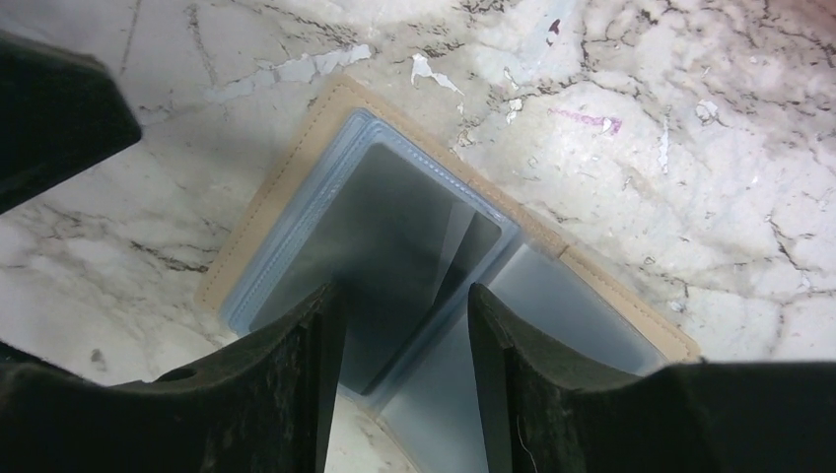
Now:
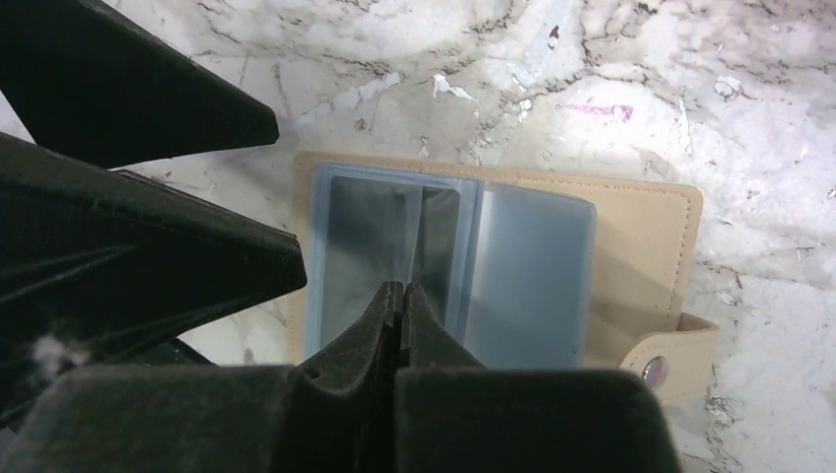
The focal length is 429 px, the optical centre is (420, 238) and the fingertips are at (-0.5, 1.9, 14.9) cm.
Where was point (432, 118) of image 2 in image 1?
[408, 107]
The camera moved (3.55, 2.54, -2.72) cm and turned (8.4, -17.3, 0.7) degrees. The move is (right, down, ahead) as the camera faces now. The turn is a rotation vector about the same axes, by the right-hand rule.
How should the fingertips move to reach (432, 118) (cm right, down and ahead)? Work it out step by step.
Same point in image 1: (408, 107)
Lens distortion: small
Corrected for the turn = (408, 107) rotated by (-8.4, 17.3, -0.7) degrees = (538, 170)
Parallax in x = 538 - 432 = 106 px
Pixels from centre = 538 - 420 = 118 px
Depth = (focal length * move right - pixels from centre * move ahead) / parallax = (429 * 3.55 - 118 * (-2.72)) / 106 = (1522.95 - (-320.96)) / 106 = 1843.91 / 106 = 17.4 cm
Right of the camera = (x - centre x) * depth / focal length = (432 - 420) * 17.4 / 429 = 0.5 cm
Down from the camera = (y - centre y) * depth / focal length = (118 - 238) * 17.4 / 429 = -4.9 cm
From the fingertips = (right, down, depth) - fingertips = (0.5, -4.9, 17.4) - (-0.5, 1.9, 14.9) = (1.0, -6.8, 2.5) cm
Would the fingertips close on that exact spot? no
